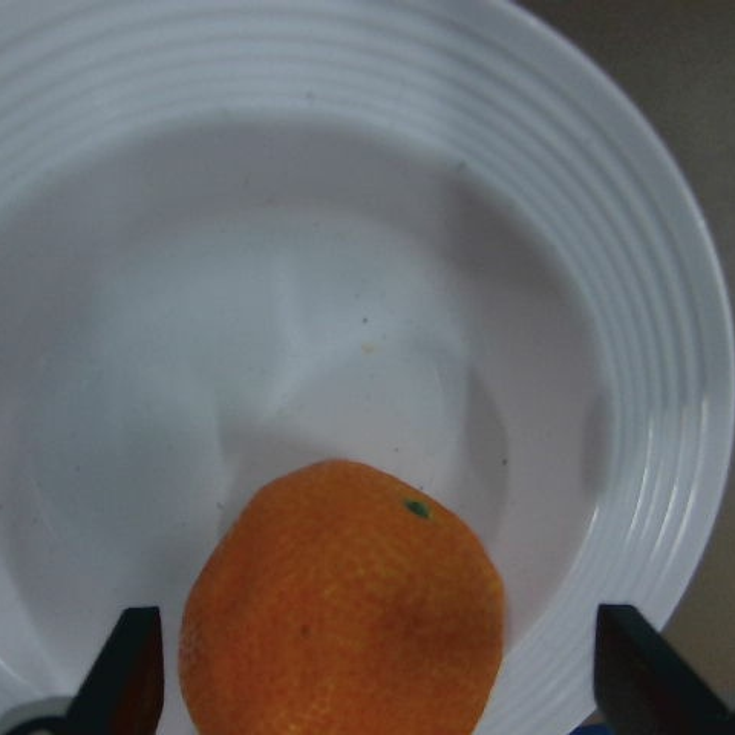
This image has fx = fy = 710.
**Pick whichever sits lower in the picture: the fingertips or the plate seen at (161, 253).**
the fingertips

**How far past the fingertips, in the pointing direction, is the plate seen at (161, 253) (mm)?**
~17mm

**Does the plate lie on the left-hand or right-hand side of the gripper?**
left

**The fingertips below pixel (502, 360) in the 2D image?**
yes

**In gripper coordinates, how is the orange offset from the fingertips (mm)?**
left 7mm, up 13mm and back 20mm

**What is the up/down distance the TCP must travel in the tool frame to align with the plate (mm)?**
up 84mm

